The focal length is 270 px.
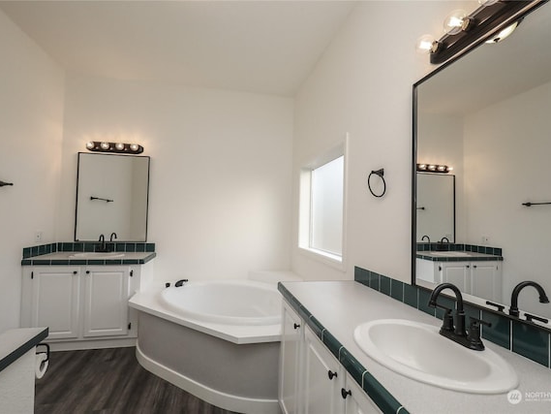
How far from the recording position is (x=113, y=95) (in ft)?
10.2

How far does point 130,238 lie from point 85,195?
27.1 inches

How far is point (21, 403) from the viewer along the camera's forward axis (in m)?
0.82

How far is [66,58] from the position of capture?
2.78 m

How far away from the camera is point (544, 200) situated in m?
0.86

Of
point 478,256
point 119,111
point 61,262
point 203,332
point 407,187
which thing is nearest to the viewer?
point 478,256

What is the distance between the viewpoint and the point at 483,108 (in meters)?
1.09

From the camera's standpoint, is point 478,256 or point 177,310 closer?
point 478,256

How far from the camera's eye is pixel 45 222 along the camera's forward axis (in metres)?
2.79

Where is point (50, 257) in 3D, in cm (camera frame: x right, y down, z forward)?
(-221, 49, 264)

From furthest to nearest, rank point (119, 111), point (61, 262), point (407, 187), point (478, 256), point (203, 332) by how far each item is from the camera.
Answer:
point (119, 111), point (61, 262), point (203, 332), point (407, 187), point (478, 256)

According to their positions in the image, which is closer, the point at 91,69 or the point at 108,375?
the point at 108,375

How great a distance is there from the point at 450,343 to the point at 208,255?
2.73m

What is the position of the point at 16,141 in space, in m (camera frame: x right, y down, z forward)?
(-2.29, -0.58, 2.37)

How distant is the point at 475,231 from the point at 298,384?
1097mm

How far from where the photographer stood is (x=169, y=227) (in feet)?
10.6

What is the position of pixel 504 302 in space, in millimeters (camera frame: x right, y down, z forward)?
(783, 326, 959)

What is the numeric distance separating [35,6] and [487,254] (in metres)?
3.33

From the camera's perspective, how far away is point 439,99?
1.29 metres

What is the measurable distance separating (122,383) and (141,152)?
2301 millimetres

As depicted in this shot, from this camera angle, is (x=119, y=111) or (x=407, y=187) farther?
(x=119, y=111)

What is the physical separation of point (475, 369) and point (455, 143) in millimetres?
876

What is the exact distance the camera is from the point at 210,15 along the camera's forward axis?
7.01 ft
